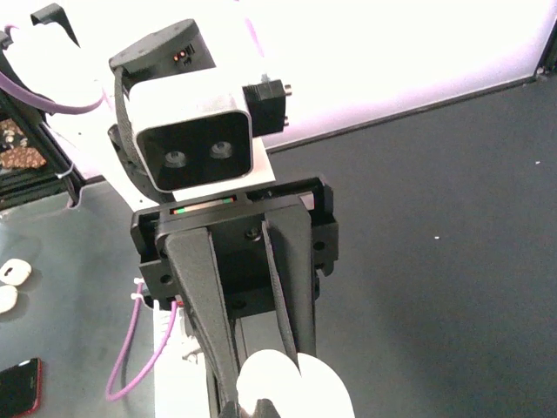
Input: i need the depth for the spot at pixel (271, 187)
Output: About 19.2 cm from the camera.
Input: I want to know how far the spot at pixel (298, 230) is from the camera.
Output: About 16.9 cm.
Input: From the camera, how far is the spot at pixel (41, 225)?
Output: 70.7 cm or so.
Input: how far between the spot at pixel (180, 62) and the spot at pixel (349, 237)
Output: Roughly 43.9 cm.
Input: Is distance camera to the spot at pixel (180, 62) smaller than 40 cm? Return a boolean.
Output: true
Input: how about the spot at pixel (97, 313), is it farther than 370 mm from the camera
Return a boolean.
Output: true
